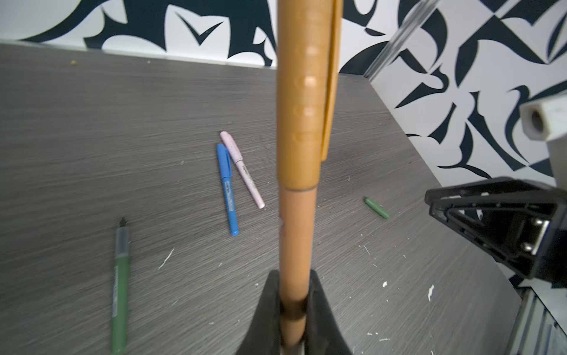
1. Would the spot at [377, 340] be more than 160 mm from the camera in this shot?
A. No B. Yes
B
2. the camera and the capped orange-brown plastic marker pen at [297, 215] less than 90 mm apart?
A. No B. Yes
B
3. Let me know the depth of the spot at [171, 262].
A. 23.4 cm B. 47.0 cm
A
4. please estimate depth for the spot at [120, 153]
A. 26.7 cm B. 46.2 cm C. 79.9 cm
A
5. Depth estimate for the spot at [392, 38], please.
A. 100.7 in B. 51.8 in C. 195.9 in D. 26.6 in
D
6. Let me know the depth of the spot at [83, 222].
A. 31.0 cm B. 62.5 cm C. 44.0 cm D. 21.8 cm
D
